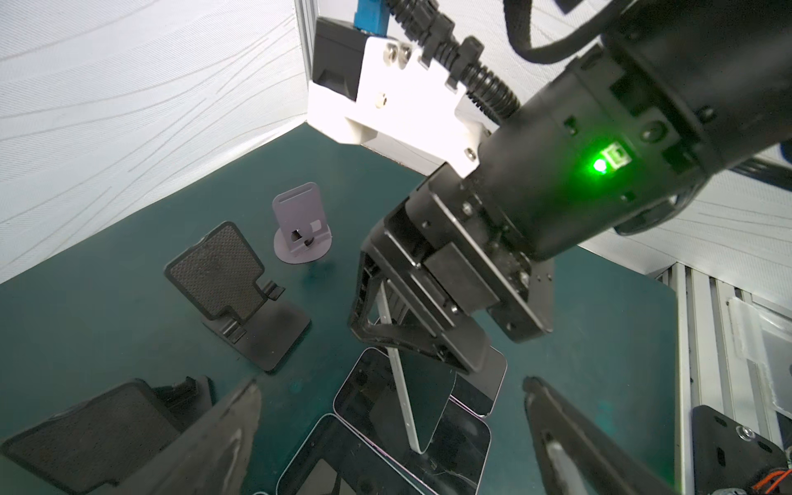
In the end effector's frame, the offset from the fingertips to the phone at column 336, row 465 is 1.8 inches to the left, 7.6 inches down and 2.9 inches forward.
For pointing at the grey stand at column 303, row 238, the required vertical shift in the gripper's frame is down.
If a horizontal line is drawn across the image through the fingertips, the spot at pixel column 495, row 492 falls below it.
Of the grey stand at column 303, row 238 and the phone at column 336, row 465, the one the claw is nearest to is the phone.
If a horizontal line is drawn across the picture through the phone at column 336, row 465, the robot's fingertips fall above it.
